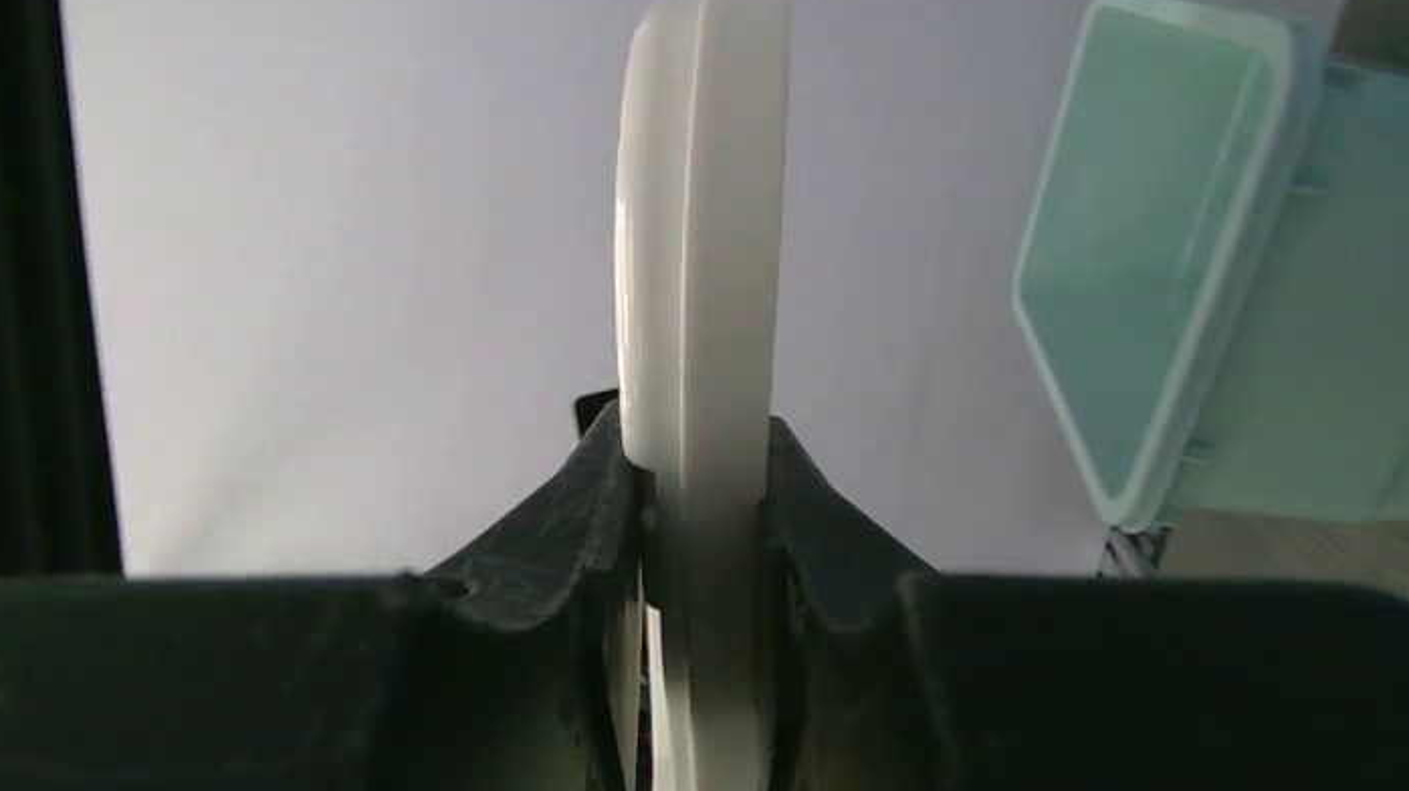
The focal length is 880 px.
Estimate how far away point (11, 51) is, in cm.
161.2
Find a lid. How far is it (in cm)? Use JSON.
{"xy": [1194, 85], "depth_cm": 53.9}
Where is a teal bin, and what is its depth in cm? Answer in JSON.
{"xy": [1294, 287], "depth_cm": 31.9}
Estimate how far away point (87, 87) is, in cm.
74.6
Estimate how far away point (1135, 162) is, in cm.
56.3
